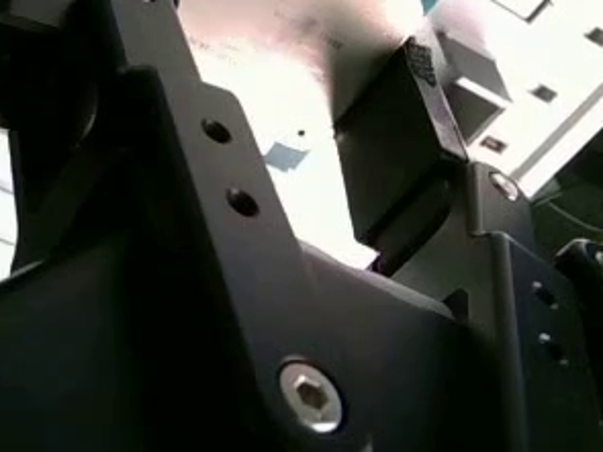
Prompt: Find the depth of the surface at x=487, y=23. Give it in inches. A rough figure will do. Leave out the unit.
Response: 16

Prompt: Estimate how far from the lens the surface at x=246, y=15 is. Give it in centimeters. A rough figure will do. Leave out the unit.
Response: 14

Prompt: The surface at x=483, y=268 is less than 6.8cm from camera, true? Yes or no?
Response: No

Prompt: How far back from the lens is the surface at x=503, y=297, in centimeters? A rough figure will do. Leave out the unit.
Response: 10

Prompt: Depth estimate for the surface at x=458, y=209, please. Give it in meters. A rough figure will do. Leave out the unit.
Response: 0.13

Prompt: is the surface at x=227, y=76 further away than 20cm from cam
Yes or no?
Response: No

